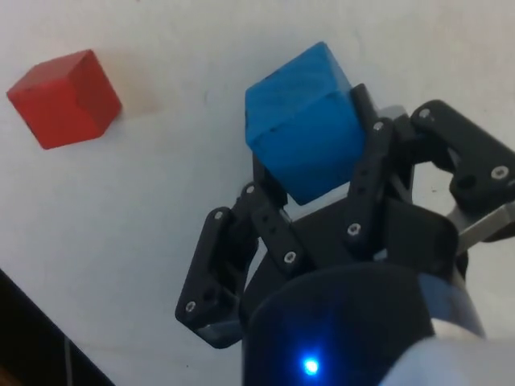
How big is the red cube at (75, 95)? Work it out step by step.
True size: about 6.6 cm
Edges: (26, 122), (107, 79)
Size in the image = sqrt((107 - 26)^2 + (122 - 79)^2) = 92 px
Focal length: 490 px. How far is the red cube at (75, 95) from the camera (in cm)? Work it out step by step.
Depth = focal length * true size / size in the image = 490 * 6.6 / 92 = 35.2 cm
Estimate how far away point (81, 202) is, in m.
0.465
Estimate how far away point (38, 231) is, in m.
0.494
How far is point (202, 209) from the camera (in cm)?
45.7
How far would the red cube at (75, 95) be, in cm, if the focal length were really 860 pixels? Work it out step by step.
Depth = focal length * true size / size in the image = 860 * 6.6 / 92 = 61.7 cm
